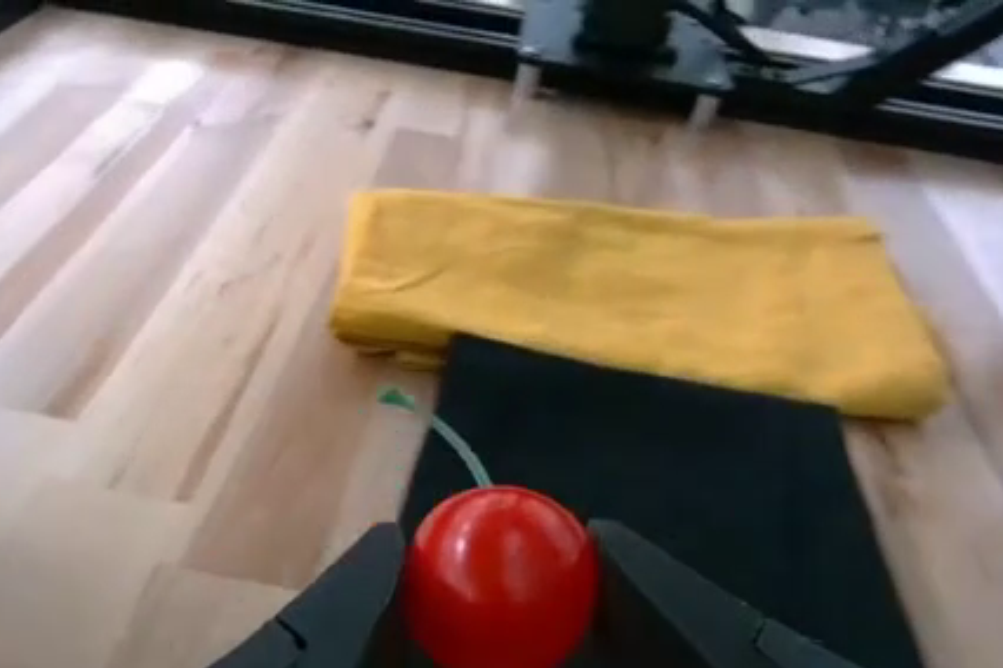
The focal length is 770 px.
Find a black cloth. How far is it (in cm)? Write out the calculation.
Pixel: (669, 492)
Opposite edges: (455, 341), (882, 556)
Apparent span = √((882 - 455)² + (556 - 341)²) = 478 px
True span ≈ 14.6 cm
Depth = focal length × true span / apparent span = 770 × 14.6 / 478 = 23.5 cm
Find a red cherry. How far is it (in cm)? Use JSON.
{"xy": [500, 584], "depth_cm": 8.9}
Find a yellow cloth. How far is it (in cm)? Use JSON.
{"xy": [625, 297], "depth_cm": 31.3}
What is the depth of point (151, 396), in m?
0.26
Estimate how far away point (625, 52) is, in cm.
45.8
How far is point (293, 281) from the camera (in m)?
0.31
